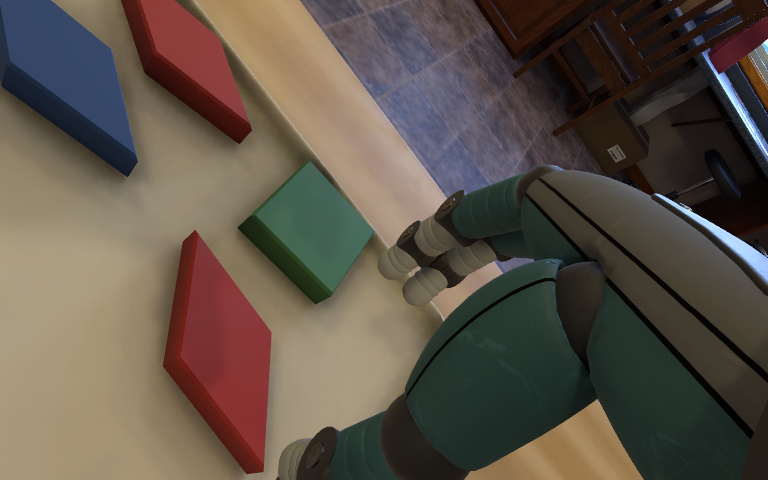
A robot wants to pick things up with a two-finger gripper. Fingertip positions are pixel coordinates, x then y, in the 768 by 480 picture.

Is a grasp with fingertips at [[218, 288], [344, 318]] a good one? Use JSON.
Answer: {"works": false, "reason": "finger_hits_object"}

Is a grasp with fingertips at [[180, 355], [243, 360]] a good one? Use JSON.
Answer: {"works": false, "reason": "too_narrow"}

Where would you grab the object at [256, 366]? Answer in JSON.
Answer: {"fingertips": [[133, 345], [278, 359]]}

